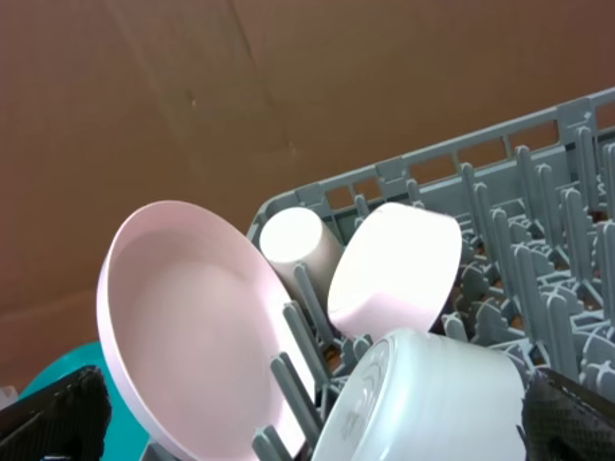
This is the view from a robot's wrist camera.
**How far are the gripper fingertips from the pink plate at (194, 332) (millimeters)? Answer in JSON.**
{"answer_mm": 225}

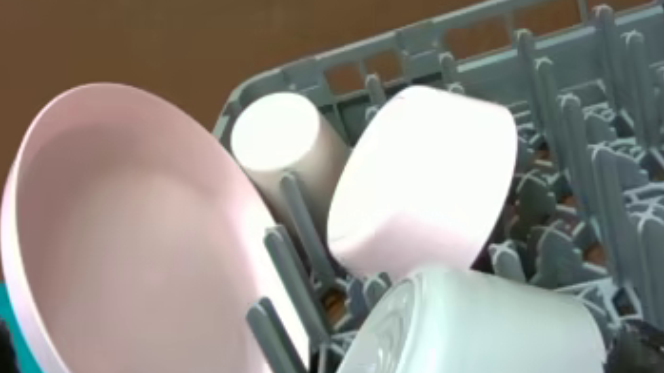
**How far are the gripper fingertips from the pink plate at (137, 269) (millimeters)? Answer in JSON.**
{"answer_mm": 222}

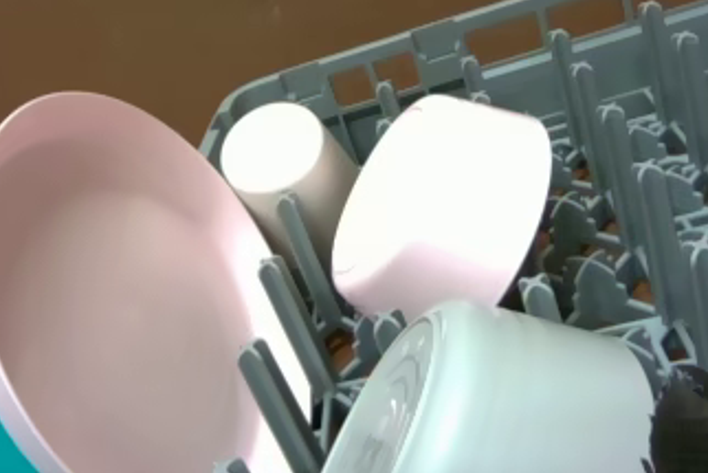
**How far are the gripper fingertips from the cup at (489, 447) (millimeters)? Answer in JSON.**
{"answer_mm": 114}

